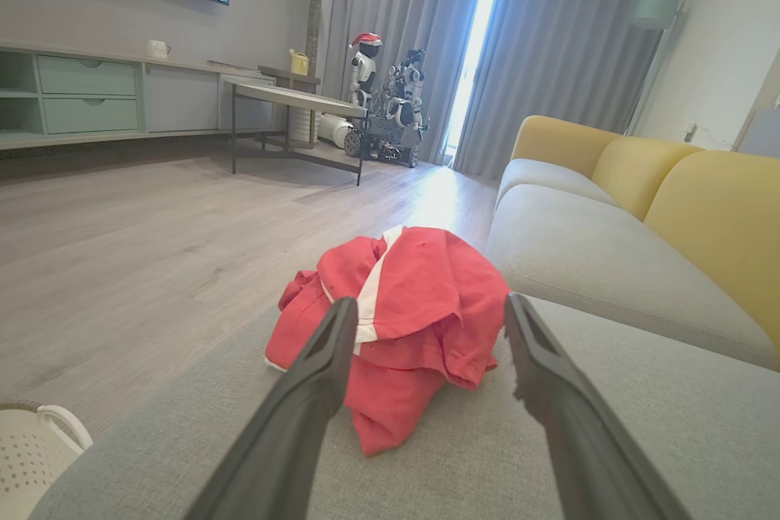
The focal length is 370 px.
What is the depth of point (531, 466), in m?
0.263
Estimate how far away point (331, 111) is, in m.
1.950
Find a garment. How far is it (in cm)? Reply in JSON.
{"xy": [398, 319], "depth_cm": 26.7}
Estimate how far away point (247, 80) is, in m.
2.211
